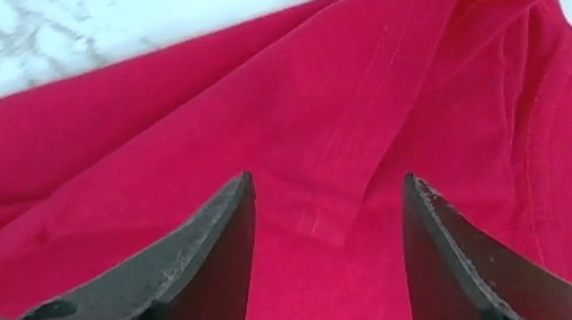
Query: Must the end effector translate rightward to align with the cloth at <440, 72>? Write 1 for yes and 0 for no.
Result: 1
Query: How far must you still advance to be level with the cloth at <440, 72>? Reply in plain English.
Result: Counting only the direction the gripper points, the cloth at <440, 72> is ahead of the jaw tips by 9.6cm.
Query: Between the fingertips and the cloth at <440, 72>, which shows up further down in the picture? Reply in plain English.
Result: In the picture, the fingertips appear further down.
